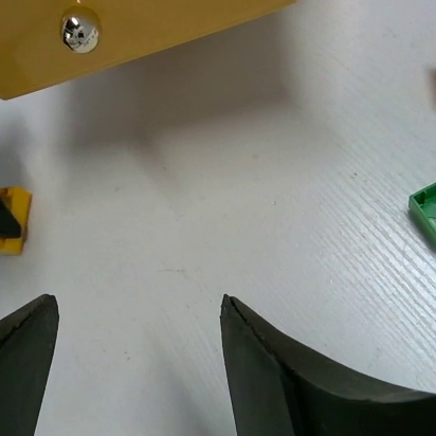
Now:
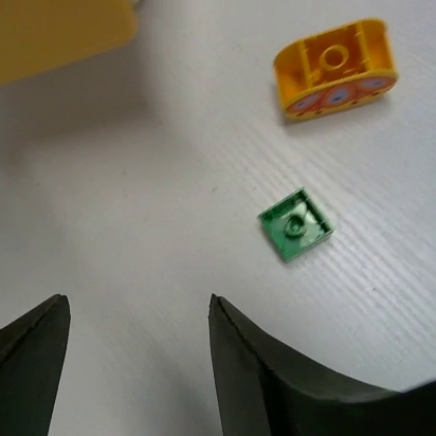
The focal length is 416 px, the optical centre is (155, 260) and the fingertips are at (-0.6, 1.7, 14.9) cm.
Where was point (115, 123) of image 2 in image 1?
[250, 108]
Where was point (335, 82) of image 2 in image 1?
out of view
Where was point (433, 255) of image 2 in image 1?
out of view
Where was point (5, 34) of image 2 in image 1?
out of view
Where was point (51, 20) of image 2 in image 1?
out of view
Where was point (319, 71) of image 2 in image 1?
out of view
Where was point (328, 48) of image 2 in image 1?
out of view
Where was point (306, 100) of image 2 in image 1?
out of view
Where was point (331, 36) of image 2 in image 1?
out of view
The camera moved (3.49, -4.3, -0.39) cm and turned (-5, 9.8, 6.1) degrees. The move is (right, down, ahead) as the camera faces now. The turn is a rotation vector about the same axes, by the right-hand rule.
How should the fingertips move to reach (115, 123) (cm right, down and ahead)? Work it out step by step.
Same point in image 1: (250, 108)
Lens distortion: small
Without the rotation = (250, 108) rotated by (5, -9.8, -6.1) degrees = (161, 63)
Disparity in y = 63 − 123 = -60 px
Pixels from centre = 63 − 260 = -197 px
Depth = (focal length × move down − pixels from centre × move ahead) / disparity = (416 × (-4.3) − (-197) × (-0.39)) / (-60) = (-1788.8 − 76.83) / (-60) = -1865.63 / (-60) = 31.1 cm
Right of the camera = (x − centre x) × depth / focal length = (115 − 155) × 31.1 / 416 = -3.0 cm
Down from the camera = (y − centre y) × depth / focal length = (123 − 260) × 31.1 / 416 = -10.2 cm
Offset = (right, down, depth) − fingertips = (-3.0, -10.2, 31.1) − (-0.6, 1.7, 14.9) = (-2.4, -11.9, 16.2) cm
Between the fingers? no
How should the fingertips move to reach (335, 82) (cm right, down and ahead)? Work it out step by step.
Same point in image 1: out of view, so can't triangulate
Depth by eye ≈ 22.2 cm
Right of the camera = (x − centre x) × depth / focal length = (335 − 155) × 22.2 / 416 = 9.6 cm
Down from the camera = (y − centre y) × depth / focal length = (82 − 260) × 22.2 / 416 = -9.5 cm
Offset = (right, down, depth) − fingertips = (9.6, -9.5, 22.2) − (-0.6, 1.7, 14.9) = (10.2, -11.2, 7.3) cm
Between the fingers? no
